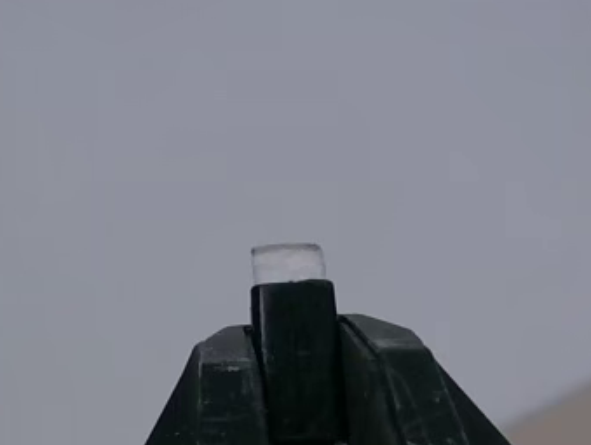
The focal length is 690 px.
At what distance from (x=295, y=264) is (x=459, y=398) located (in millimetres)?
34

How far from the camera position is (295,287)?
99 mm

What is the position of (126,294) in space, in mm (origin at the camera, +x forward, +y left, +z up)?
(582, 146, -62)

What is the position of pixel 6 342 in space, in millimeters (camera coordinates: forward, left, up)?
(549, 241, -100)

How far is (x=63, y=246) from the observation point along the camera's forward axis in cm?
57.0

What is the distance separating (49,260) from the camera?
0.565 metres

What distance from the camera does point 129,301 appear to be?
22.93 inches

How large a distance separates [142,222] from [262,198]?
0.111 m

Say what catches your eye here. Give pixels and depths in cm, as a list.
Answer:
- black-capped marker (295, 313): 9.6 cm

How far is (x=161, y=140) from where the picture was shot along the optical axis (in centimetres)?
60.2

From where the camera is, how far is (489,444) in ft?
0.231

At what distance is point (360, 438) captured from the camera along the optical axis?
0.083 metres

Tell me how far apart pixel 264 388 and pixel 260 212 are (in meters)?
0.538

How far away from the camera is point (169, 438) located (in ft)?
0.228

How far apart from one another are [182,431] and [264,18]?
1.988 feet
